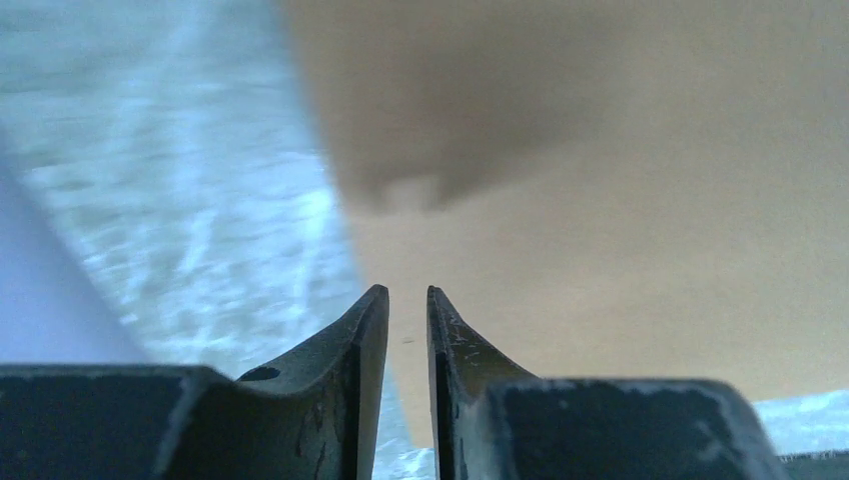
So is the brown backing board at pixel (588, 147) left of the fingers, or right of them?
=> right
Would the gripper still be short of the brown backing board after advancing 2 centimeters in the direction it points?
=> yes
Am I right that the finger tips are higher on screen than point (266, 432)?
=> yes
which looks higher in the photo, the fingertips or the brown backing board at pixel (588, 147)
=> the brown backing board at pixel (588, 147)
